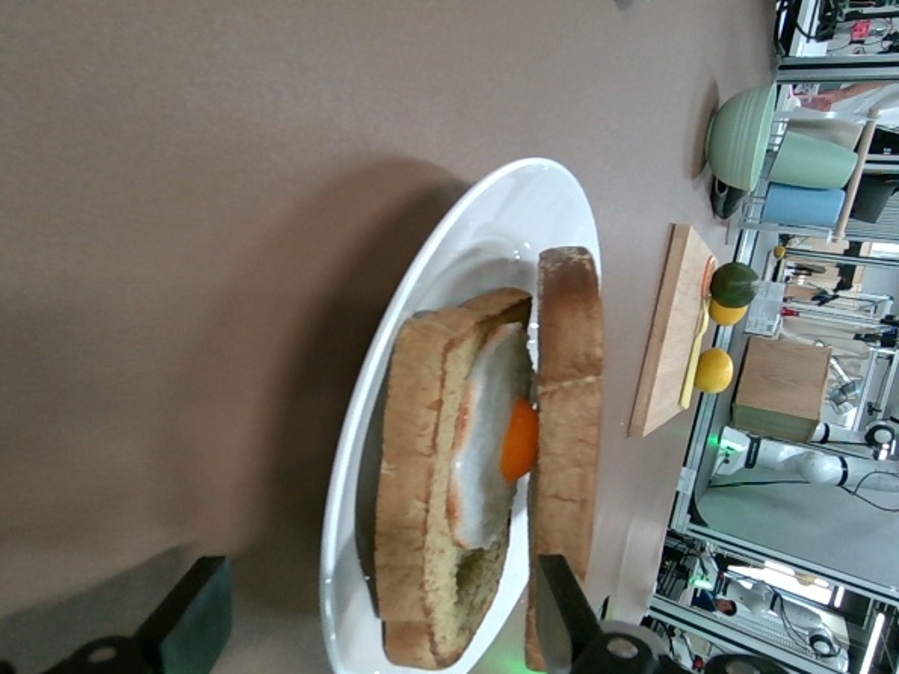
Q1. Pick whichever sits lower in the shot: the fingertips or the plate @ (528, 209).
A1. the fingertips

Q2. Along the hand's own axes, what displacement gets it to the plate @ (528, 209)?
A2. 5 cm right, 11 cm up, 8 cm forward

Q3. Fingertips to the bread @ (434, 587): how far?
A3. 3 cm

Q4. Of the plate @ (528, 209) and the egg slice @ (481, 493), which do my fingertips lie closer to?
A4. the egg slice

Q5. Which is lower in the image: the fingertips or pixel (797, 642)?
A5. pixel (797, 642)

